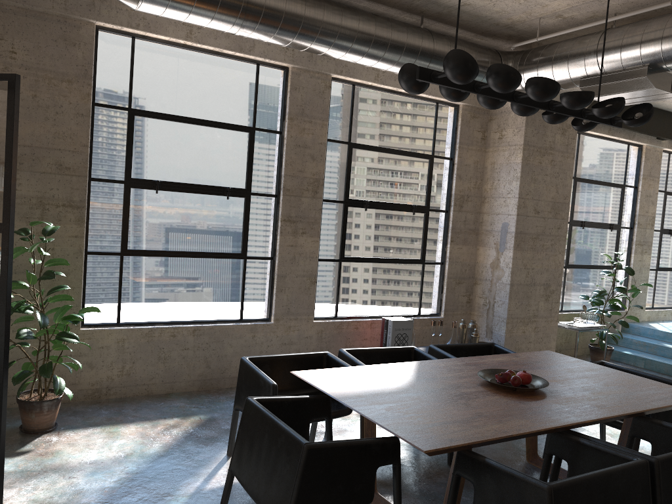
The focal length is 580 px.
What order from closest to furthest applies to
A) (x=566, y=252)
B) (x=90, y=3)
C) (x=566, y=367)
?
(x=566, y=367)
(x=90, y=3)
(x=566, y=252)

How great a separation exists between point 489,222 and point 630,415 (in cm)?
394

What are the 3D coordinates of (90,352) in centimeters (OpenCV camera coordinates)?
(-209, 85, 496)

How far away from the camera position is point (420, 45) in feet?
18.2

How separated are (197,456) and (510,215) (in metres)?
4.42

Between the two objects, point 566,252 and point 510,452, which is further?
point 566,252

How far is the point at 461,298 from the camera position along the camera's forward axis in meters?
7.11

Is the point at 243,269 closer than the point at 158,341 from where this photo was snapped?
No

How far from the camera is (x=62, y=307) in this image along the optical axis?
4322 mm

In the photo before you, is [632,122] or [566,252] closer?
[632,122]

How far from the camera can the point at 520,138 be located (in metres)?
6.65

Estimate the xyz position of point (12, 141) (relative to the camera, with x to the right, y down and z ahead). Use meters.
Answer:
(-1.58, -0.54, 2.85)

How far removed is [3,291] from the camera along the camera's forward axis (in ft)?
9.52

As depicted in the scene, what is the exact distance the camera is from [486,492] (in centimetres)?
257

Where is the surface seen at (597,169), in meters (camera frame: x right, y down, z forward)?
(3.75, -1.18, 8.34)

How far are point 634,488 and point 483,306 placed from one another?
4.50 metres

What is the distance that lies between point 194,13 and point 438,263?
3.90 meters

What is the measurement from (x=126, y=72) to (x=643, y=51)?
4.39 m

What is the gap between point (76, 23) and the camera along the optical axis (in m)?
4.67

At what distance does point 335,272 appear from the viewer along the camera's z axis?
6.23 meters

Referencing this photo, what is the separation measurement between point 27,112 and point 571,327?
6.39 m

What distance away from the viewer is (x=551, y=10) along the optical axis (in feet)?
17.8

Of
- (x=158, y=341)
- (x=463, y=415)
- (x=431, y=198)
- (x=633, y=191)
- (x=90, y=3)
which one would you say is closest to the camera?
(x=463, y=415)
